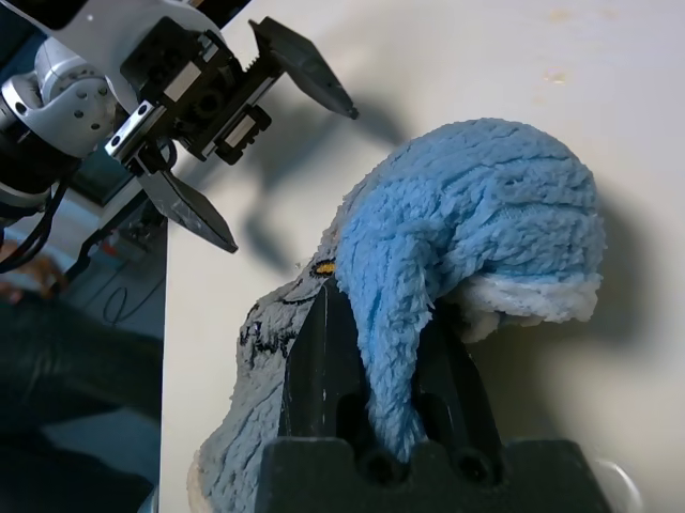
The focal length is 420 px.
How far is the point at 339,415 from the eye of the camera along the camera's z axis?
7.2cm

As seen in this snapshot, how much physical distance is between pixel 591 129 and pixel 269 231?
5.59 inches

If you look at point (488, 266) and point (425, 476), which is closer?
point (425, 476)

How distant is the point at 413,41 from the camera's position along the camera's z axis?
214 millimetres

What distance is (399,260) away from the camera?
8.2cm

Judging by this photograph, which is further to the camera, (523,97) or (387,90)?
(387,90)

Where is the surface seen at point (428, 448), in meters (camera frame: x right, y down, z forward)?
(0.014, 0.029, 0.064)

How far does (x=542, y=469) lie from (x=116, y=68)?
0.21m

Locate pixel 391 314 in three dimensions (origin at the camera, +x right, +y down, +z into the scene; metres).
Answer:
(0.010, 0.011, 0.080)

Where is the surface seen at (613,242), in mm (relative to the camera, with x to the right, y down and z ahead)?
(70, -4, 105)

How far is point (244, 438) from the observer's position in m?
0.10

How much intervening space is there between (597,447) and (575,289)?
0.03 m

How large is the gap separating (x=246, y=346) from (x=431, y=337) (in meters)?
0.05

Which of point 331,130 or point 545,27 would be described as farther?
point 331,130

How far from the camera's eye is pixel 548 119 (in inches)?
5.30

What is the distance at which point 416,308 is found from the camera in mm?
80

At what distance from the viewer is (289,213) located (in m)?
0.21

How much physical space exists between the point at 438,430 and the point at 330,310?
0.103 ft

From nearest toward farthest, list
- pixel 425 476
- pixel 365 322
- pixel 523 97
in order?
1. pixel 425 476
2. pixel 365 322
3. pixel 523 97

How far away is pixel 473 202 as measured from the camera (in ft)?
0.27

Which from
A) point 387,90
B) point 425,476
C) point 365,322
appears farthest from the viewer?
point 387,90

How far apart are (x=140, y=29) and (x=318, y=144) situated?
0.312 feet

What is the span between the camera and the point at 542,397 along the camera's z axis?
0.322 feet
